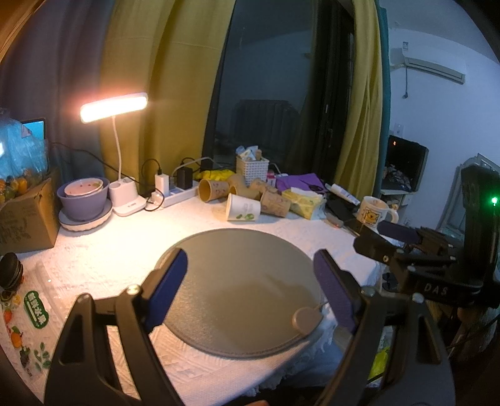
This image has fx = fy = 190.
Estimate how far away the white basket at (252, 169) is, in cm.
69.3
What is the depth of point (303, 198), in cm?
54.8
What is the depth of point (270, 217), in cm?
53.8
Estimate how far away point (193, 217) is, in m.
0.493
